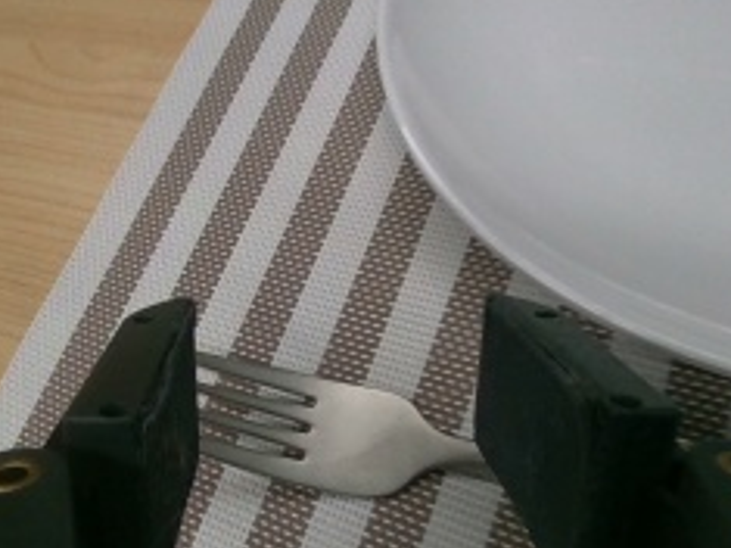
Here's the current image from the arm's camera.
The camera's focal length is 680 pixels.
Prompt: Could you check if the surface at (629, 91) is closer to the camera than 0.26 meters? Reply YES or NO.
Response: YES

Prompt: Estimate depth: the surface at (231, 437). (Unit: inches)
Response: Roughly 5.8 inches from the viewpoint.

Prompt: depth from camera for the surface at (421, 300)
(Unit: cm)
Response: 15.6 centimeters or so.

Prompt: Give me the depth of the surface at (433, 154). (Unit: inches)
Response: Somewhere near 5.9 inches.

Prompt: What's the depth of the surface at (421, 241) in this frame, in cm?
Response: 16.3 centimeters, roughly.

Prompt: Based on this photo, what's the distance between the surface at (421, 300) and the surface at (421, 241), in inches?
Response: Close to 0.6 inches.

